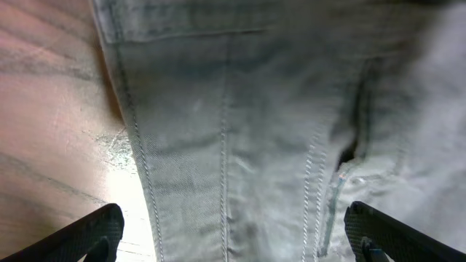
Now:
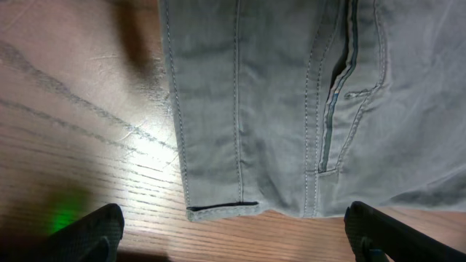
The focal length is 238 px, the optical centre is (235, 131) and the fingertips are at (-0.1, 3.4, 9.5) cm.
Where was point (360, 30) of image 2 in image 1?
[375, 120]
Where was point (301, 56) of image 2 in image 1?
[302, 141]
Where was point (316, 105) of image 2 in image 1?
[318, 189]
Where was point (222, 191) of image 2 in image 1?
out of view
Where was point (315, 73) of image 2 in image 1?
[318, 156]
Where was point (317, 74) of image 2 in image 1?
[320, 157]
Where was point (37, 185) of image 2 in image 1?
out of view
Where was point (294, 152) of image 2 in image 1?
[290, 238]
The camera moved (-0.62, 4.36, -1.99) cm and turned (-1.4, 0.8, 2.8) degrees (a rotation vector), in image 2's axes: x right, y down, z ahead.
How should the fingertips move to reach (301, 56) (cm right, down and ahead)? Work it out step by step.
Same point in image 1: (302, 141)
Lens distortion: small
Without the rotation = (302, 141) rotated by (1.4, -0.8, -2.8) degrees = (299, 132)
Parallax in y = 132 − 56 = 76 px
Pixels from centre = 132 − 131 = 1 px
Depth = (focal length × move down − pixels from centre × move ahead) / parallax = (238 × 4.36 − 1 × (-1.99)) / 76 = (1037.68 − (-1.99)) / 76 = 1039.67 / 76 = 13.7 cm
Right of the camera = (x − centre x) × depth / focal length = (301 − 235) × 13.7 / 238 = 3.8 cm
Down from the camera = (y − centre y) × depth / focal length = (56 − 131) × 13.7 / 238 = -4.3 cm
From the fingertips = (right, down, depth) − fingertips = (3.8, -4.3, 13.7) − (-0.1, 3.4, 9.5) = (3.9, -7.7, 4.2) cm
Is that point where the fingertips would close? no
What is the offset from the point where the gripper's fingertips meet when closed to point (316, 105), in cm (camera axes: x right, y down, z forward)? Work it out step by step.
Same point in image 1: (318, 189)
Lens distortion: small
Without the rotation = (318, 189) rotated by (1.4, -0.8, -2.8) degrees = (316, 179)
Parallax in y = 179 − 105 = 74 px
Pixels from centre = 179 − 131 = 48 px
Depth = (focal length × move down − pixels from centre × move ahead) / parallax = (238 × 4.36 − 48 × (-1.99)) / 74 = (1037.68 − (-95.52)) / 74 = 1133.2 / 74 = 15.3 cm
Right of the camera = (x − centre x) × depth / focal length = (316 − 235) × 15.3 / 238 = 5.2 cm
Down from the camera = (y − centre y) × depth / focal length = (105 − 131) × 15.3 / 238 = -1.7 cm
From the fingertips = (right, down, depth) − fingertips = (5.2, -1.7, 15.3) − (-0.1, 3.4, 9.5) = (5.3, -5.1, 5.8) cm
Is that point where the fingertips would close? no
